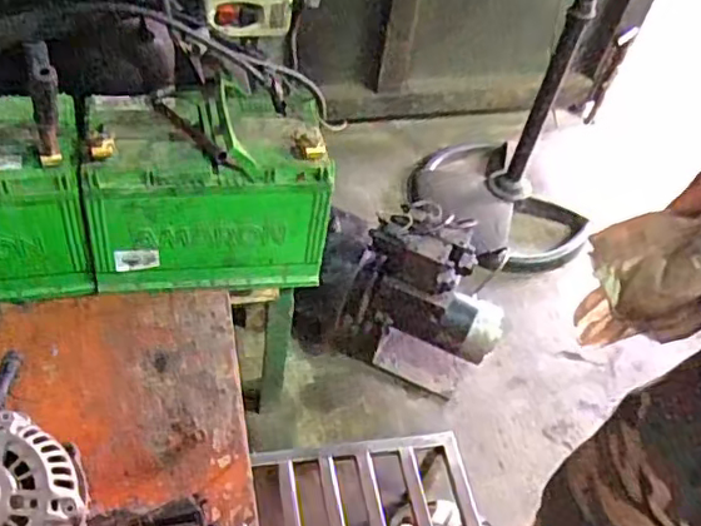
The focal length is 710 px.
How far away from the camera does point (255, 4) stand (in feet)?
2.683

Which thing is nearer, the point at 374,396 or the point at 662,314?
the point at 662,314

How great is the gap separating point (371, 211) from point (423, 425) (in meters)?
0.680

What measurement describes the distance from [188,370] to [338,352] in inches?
23.98

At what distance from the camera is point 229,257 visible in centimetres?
93.5

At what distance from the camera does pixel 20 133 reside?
2.727 ft

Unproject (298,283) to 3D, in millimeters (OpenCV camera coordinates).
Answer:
(-75, 30, 996)

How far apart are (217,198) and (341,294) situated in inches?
19.29

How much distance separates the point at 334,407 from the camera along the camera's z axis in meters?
1.312

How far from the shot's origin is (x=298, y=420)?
50.58 inches

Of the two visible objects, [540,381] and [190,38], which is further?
[540,381]

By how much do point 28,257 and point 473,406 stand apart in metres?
0.851

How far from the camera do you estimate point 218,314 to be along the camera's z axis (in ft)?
2.775

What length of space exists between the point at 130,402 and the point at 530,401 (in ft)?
2.810

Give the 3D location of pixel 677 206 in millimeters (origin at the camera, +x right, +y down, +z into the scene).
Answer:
(263, -45, 601)

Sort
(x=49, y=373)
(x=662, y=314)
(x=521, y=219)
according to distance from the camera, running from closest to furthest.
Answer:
(x=662, y=314)
(x=49, y=373)
(x=521, y=219)

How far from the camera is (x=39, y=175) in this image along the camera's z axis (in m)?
0.785

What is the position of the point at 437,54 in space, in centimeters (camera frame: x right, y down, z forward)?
(20.8, -50.9, 180.3)

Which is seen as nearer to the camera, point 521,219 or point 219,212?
point 219,212

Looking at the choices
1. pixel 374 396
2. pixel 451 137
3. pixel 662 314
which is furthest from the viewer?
pixel 451 137

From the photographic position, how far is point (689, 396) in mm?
605

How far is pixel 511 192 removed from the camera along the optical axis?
1.702 metres

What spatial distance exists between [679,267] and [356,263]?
71.3 cm
